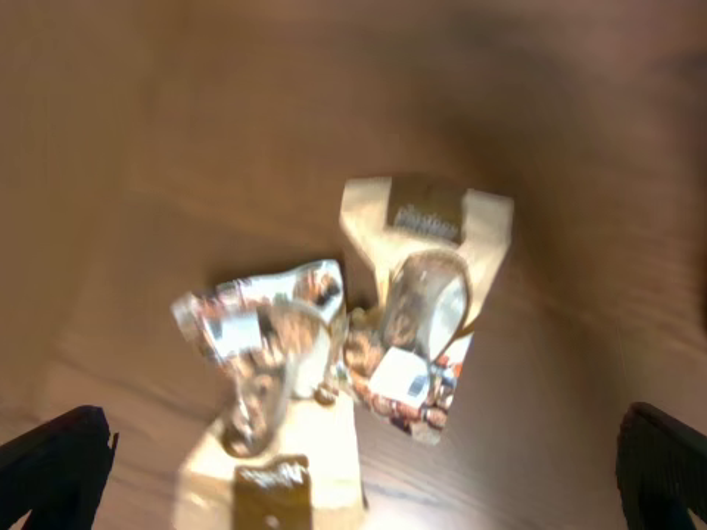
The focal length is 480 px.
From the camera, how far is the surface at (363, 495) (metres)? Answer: Approx. 0.418 metres
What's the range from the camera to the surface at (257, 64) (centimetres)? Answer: Approx. 51.1 centimetres
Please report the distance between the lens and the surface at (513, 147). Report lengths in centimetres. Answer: Approx. 45.4 centimetres
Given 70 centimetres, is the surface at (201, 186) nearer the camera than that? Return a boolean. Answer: True
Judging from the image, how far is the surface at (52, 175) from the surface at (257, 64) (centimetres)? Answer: Approx. 23.5 centimetres
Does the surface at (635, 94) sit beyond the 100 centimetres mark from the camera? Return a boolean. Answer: False
